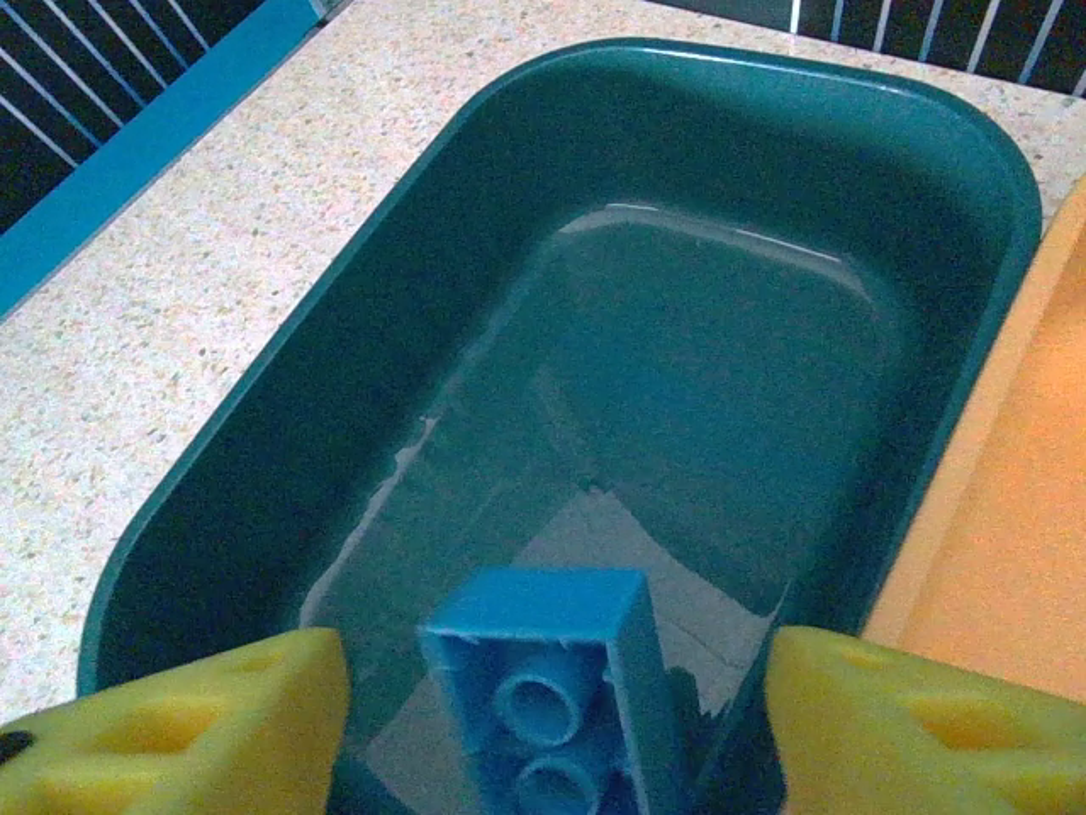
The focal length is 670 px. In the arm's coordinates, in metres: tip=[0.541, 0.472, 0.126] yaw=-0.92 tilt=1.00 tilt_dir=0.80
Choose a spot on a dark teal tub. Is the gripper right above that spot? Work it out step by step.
Dark teal tub: at (255, 425)
Going straight down, the gripper lands at: (636, 725)
Gap right in the picture ≈ -0.096 m
Gap up in the picture ≈ 0.074 m
Picture right, in the arm's axes = (cos(yaw), sin(yaw)) = (cos(-0.92), sin(-0.92)) = (0.606, -0.796)
Picture up, in the arm's axes = (-sin(yaw), cos(yaw)) = (0.796, 0.606)
Move = gap right × picture right + gap up × picture up = -0.096 × (0.606, -0.796) + 0.074 × (0.796, 0.606) = (0.001, 0.121) m
Target = tip + move = (0.541, 0.472) + (0.001, 0.121) = (0.542, 0.593) m
Distance to move = √(0.001² + 0.121²) = 0.121 m
Lined up (within 0.02 m)? 0.121 ≥ 0.02, so no
